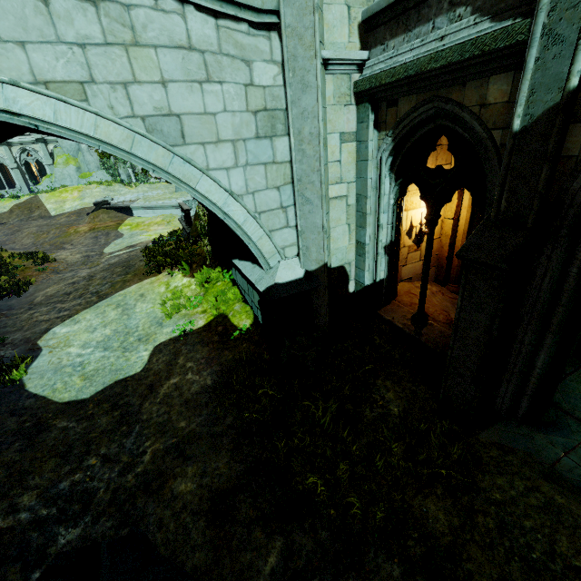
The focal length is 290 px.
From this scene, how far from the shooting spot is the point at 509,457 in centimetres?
411

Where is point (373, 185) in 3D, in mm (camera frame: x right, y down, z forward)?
(1672, -2111, 5848)

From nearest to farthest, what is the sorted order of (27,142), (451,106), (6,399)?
(451,106)
(6,399)
(27,142)

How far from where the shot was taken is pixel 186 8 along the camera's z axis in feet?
13.7

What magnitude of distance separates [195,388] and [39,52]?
5831mm

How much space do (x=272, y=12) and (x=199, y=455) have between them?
7.29m

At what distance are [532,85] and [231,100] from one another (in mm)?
4063

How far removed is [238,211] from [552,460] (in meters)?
6.24

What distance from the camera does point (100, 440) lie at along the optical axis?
542cm

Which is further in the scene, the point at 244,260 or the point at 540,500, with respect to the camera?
the point at 244,260

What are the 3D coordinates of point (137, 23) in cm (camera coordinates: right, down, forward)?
(-211, -368, 400)

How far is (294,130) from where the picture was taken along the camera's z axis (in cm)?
507

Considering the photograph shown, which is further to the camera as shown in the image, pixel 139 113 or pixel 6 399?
pixel 6 399

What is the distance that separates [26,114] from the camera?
385 centimetres

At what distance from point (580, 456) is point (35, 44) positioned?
30.1ft

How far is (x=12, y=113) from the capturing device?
3.84 meters

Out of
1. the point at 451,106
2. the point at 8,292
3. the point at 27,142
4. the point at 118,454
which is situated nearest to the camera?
the point at 451,106

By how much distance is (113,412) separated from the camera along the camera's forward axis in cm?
601

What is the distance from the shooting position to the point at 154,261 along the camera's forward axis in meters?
12.0

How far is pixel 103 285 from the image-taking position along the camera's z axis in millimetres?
11141

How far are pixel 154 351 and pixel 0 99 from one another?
5.45 m

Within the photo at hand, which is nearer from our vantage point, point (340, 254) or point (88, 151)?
point (340, 254)

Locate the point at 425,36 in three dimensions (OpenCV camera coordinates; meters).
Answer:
(1.91, -3.59, 4.11)
